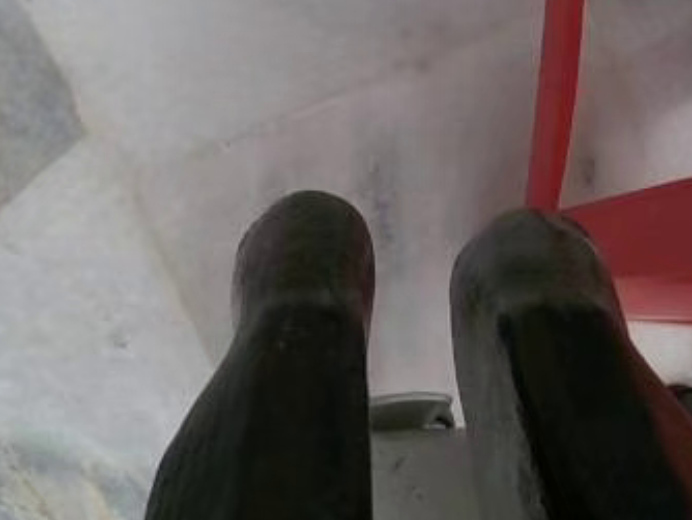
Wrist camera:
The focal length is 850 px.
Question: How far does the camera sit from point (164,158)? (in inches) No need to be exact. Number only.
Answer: 25

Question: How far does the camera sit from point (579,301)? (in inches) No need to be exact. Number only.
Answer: 3

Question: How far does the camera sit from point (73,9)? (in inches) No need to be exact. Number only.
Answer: 24

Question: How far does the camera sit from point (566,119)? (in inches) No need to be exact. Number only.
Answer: 20

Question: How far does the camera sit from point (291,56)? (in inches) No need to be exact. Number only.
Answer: 25

